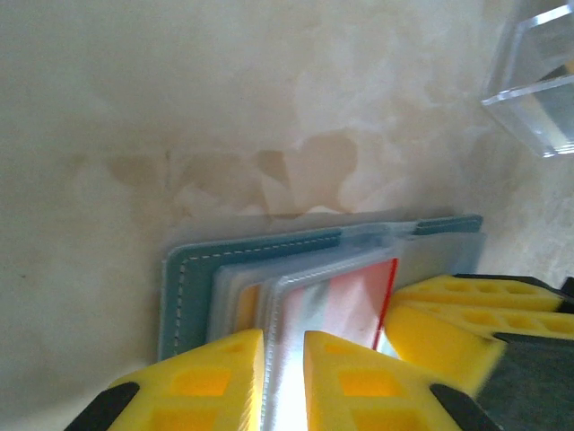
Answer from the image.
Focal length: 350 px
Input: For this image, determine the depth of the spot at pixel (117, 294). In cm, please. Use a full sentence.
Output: The photo places the spot at pixel (117, 294) at a depth of 8.2 cm.
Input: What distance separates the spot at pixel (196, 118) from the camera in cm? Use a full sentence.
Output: The spot at pixel (196, 118) lies at roughly 8.0 cm from the camera.
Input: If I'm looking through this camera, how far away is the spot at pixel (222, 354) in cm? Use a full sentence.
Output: In this image, the depth of the spot at pixel (222, 354) is roughly 7.6 cm.
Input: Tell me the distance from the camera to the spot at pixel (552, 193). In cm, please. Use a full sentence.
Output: The camera sees the spot at pixel (552, 193) at a depth of 26.1 cm.
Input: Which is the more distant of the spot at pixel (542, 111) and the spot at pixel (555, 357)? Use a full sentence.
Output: Of the two, the spot at pixel (542, 111) and the spot at pixel (555, 357), the farther is the spot at pixel (542, 111).
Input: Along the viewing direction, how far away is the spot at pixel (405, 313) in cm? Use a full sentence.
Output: The spot at pixel (405, 313) sits 12.8 cm from the camera.
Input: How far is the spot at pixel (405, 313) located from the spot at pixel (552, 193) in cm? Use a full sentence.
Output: The distance from the spot at pixel (405, 313) to the spot at pixel (552, 193) is 21.4 cm.
